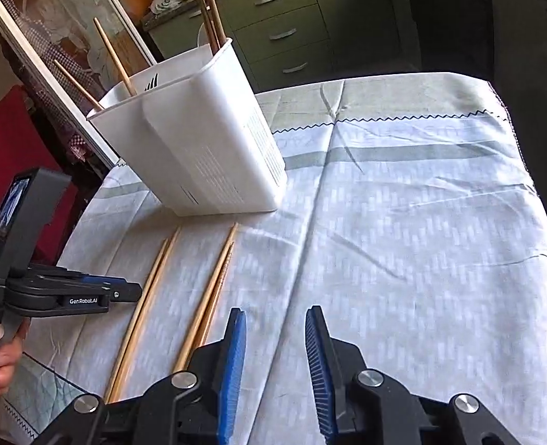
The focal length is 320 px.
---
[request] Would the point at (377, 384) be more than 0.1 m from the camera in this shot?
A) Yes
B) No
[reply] B) No
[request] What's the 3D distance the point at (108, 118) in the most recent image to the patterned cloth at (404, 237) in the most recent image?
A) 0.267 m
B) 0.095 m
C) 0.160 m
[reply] A) 0.267 m
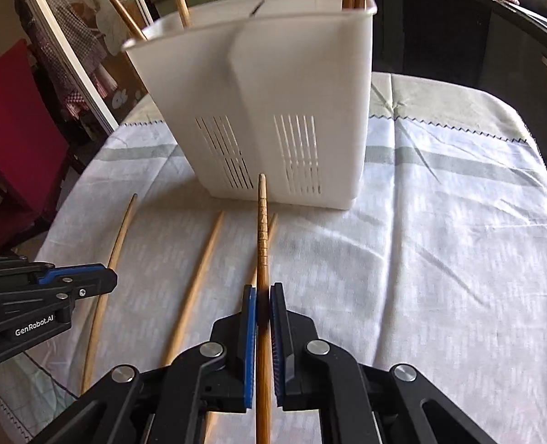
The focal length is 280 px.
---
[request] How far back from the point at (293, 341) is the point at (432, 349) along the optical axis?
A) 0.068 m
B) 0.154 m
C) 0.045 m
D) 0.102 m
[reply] A) 0.068 m
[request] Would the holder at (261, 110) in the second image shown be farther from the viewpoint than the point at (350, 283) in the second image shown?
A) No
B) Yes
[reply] A) No
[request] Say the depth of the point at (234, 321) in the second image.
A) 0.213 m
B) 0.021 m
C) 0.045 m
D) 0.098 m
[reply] D) 0.098 m
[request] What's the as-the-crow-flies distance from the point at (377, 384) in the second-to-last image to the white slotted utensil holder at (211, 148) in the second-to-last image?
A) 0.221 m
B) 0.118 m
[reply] A) 0.221 m
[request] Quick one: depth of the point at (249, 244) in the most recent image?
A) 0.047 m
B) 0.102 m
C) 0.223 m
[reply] C) 0.223 m
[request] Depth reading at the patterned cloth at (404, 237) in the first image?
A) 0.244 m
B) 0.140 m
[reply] A) 0.244 m
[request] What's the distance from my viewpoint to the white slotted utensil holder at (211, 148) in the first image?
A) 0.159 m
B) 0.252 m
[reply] B) 0.252 m
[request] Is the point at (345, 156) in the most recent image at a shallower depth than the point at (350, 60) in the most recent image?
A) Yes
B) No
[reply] B) No
